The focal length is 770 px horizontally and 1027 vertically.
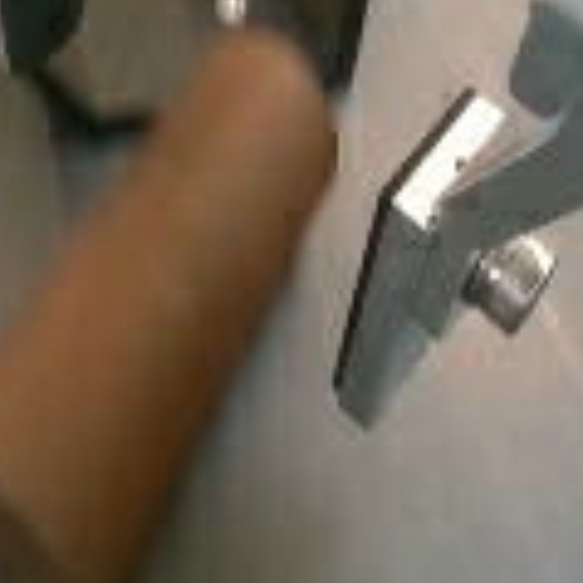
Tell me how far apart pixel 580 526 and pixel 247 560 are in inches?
2.82

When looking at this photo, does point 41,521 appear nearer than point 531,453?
Yes

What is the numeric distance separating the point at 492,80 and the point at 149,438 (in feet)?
0.509

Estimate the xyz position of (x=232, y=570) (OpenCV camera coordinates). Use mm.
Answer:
(-12, 43, 156)

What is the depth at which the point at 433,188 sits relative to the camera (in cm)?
11.5

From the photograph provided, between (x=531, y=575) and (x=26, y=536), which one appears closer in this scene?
(x=26, y=536)

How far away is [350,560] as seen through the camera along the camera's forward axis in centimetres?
16.2

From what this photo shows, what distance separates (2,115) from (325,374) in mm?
108

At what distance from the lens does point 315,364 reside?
0.184 metres

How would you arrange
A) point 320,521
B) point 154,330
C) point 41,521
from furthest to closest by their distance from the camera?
point 320,521 > point 154,330 > point 41,521

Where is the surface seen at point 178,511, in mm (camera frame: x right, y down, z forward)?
(-24, 35, 161)

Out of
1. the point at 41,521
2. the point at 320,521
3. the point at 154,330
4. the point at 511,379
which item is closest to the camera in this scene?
the point at 41,521

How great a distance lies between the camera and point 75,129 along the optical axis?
0.693ft

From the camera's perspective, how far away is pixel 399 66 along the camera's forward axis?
0.796 feet

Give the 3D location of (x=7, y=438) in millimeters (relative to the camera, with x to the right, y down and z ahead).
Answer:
(-46, 18, 119)

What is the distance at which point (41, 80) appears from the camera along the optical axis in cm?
21.9

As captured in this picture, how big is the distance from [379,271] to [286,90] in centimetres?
6.1

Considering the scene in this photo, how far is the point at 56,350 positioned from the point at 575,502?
11.5cm

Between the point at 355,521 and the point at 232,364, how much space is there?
0.037 m

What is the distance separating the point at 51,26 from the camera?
0.569 feet

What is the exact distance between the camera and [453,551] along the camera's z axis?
0.546 feet

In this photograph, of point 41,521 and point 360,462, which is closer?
point 41,521

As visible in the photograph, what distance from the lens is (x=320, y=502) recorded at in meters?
0.167
